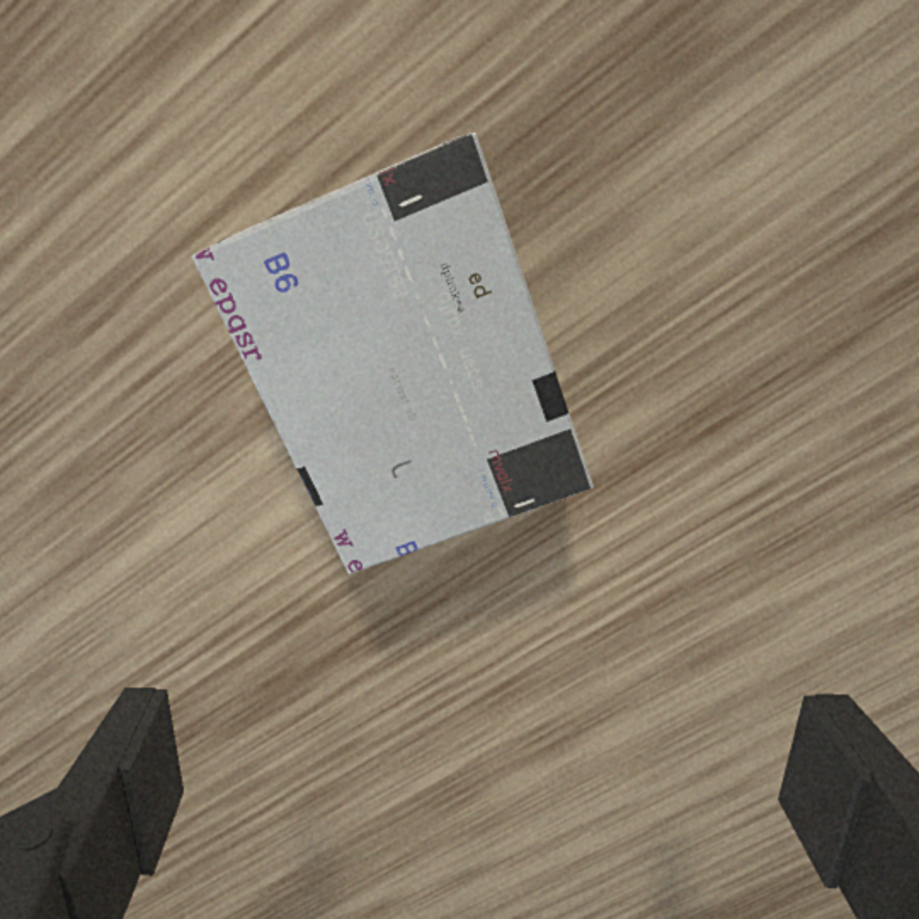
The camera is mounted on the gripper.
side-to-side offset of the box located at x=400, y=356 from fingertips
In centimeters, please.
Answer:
Maybe 1.5 centimeters to the left.
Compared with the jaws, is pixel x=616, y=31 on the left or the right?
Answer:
It's right for pixel x=616, y=31.
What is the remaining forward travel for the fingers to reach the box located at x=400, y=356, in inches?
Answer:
Still 2.2 inches.
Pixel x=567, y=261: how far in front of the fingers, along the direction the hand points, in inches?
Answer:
It's 3.9 inches.
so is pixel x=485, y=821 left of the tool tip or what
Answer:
No.
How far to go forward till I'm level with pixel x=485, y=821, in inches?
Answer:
About 3.8 inches, forward only.
